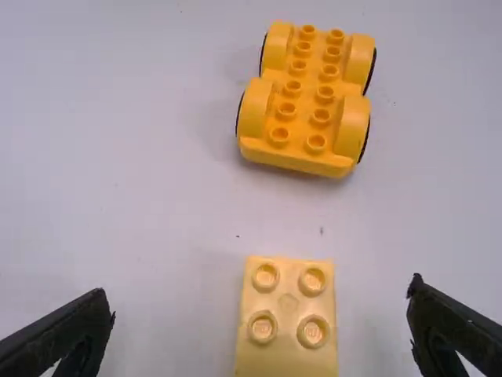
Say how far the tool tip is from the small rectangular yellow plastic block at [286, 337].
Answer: 1.4 centimeters
